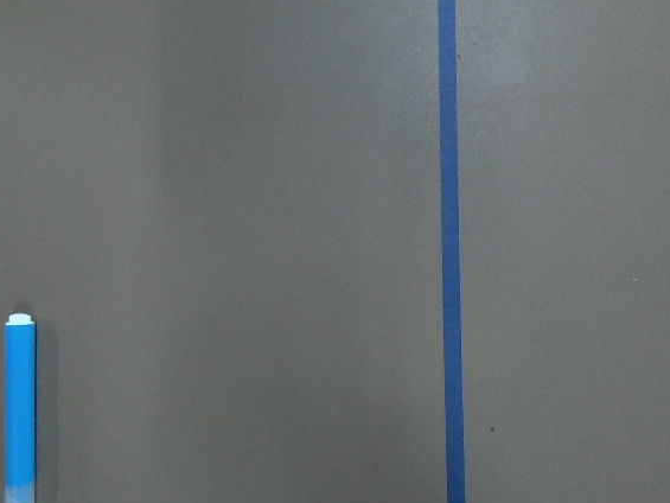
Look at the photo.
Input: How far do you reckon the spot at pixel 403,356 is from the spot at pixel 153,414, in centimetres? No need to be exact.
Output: 15 centimetres
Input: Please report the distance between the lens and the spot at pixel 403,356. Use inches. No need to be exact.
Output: 12 inches
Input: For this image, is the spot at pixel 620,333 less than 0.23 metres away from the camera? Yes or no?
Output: no
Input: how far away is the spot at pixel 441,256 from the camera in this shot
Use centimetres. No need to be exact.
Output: 32 centimetres
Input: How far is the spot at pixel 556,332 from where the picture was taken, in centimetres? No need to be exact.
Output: 31 centimetres
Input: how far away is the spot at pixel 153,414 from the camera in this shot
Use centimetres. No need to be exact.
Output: 33 centimetres
